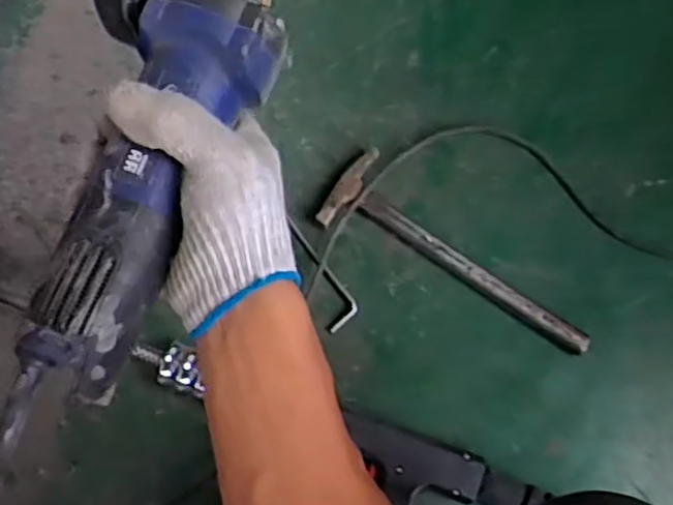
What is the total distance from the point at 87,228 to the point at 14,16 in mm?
555

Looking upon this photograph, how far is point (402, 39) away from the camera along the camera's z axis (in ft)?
2.633

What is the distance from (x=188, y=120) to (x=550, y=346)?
48.4 centimetres

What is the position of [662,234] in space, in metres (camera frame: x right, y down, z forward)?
(0.325, -0.018, 0.716)

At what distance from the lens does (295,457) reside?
0.349 meters

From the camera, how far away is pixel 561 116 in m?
0.808

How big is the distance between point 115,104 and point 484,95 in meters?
0.520

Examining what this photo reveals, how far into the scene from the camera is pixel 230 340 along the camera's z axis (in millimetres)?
360

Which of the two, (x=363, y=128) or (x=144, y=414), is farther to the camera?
(x=363, y=128)

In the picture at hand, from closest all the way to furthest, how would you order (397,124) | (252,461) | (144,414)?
(252,461), (144,414), (397,124)

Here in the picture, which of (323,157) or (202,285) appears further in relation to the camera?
(323,157)

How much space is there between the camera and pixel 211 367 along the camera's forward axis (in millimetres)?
369

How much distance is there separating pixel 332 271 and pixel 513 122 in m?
0.255

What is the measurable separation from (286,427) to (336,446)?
0.091ft

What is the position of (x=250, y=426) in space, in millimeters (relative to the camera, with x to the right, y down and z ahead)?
(-42, 86, 355)

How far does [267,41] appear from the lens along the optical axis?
0.381 meters

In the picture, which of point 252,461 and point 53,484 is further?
point 53,484

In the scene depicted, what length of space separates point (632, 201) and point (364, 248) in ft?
0.921

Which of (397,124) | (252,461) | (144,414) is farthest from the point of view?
(397,124)

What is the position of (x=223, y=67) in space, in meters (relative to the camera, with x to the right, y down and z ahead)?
(-0.058, -0.095, 0.371)

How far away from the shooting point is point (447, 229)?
73.9 centimetres

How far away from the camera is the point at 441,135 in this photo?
2.456ft

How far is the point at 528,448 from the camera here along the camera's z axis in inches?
27.38
